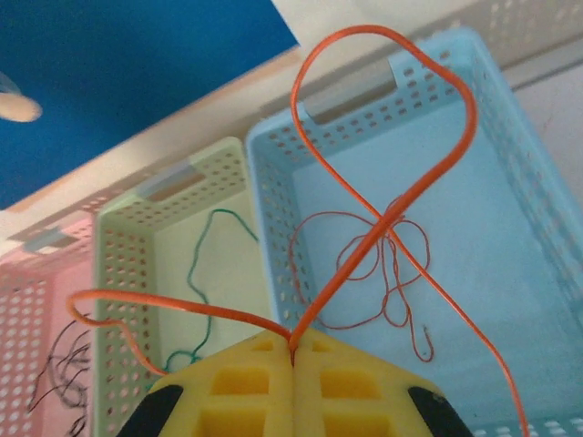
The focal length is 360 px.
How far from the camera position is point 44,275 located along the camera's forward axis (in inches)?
21.09

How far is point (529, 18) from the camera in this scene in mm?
297

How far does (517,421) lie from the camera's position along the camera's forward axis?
25.3 cm

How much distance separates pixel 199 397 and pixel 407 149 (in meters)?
0.327

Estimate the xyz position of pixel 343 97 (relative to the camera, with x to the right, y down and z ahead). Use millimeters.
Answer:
(47, -105, 311)

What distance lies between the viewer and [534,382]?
0.256 meters

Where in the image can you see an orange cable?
(346, 271)

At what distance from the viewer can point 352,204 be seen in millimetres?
356

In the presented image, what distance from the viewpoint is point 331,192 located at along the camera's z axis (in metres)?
0.370

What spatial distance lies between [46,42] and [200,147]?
6.43 inches

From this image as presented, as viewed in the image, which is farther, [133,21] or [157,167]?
[157,167]

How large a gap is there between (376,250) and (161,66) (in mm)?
242

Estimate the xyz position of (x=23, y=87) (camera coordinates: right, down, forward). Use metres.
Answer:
(-0.211, -0.103, 0.280)

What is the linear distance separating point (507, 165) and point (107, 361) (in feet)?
1.363

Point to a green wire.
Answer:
(198,246)

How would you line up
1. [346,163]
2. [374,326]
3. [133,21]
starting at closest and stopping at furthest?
[133,21] → [374,326] → [346,163]

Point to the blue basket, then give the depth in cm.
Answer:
(510, 100), 23.8 cm

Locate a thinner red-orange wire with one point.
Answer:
(347, 325)

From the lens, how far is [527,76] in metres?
0.322

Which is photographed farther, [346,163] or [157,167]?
[157,167]

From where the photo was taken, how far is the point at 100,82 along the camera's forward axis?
286mm
